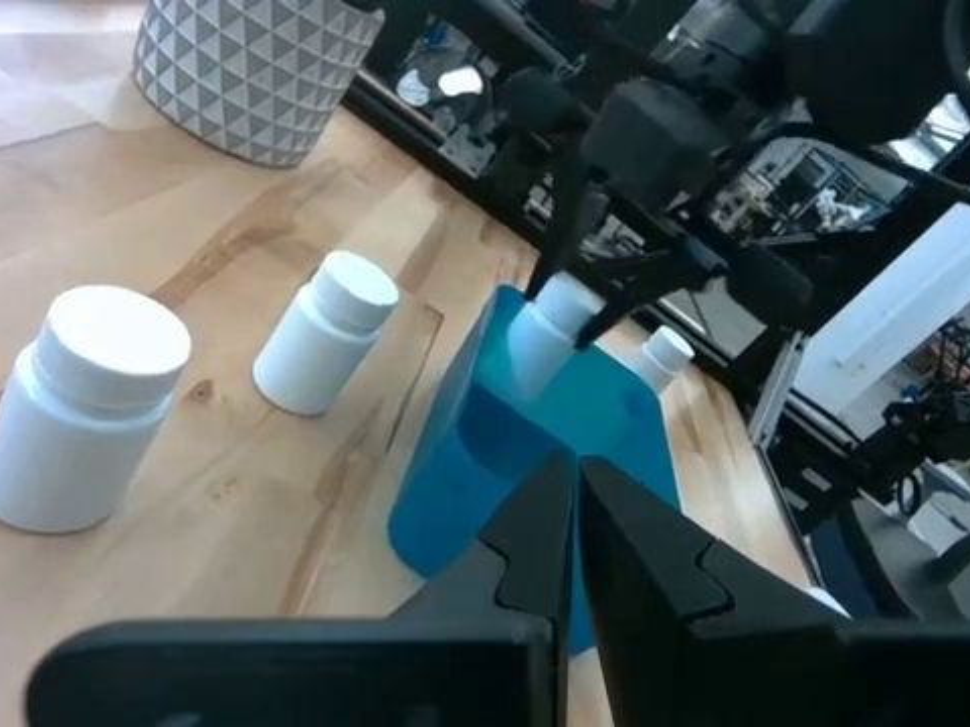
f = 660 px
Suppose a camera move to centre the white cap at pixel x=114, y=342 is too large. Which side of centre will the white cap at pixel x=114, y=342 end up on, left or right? Right.
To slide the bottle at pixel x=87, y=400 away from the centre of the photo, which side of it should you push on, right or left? Right.
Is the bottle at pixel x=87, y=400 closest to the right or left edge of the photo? Left.
